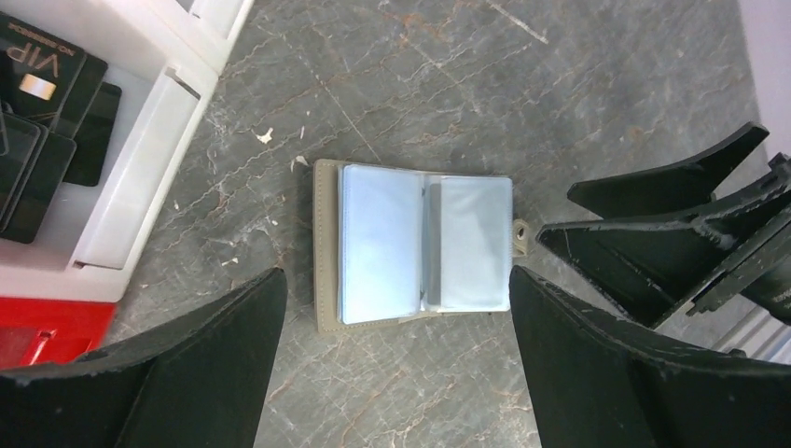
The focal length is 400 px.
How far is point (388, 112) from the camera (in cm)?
27.9
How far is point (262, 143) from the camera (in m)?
0.242
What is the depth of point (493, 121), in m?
0.320
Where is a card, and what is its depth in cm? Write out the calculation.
Position in the image: (83, 175)
Endpoints: (80, 184), (106, 83)
Span in the image = sqrt((106 - 80)**2 + (184 - 83)**2) = 104 px
Actual span ~ 5.2 cm
Depth = focal length * actual span / span in the image = 400 * 5.2 / 104 = 20.0 cm
